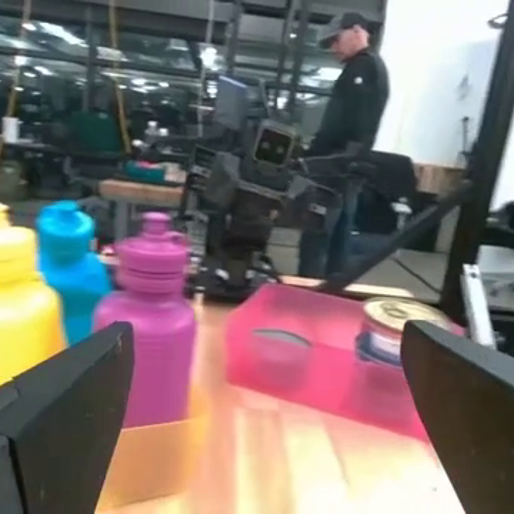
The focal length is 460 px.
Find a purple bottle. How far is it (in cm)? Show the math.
Pixel: (150, 304)
Edge pixels: (136, 237), (155, 423)
Span in pixels = √((155 - 136)² + (423 - 237)²) = 187 px
Physical span ≈ 12.9 cm
Depth = focal length · physical span / span in pixels = 460 · 12.9 / 187 = 31.7 cm
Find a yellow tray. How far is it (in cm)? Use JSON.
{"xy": [160, 449], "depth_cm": 31.8}
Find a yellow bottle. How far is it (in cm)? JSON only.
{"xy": [4, 323], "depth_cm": 28.8}
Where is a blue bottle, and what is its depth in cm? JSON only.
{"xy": [74, 271], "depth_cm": 42.0}
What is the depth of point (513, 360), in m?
0.083
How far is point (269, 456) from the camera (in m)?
0.399
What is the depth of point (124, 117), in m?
4.477
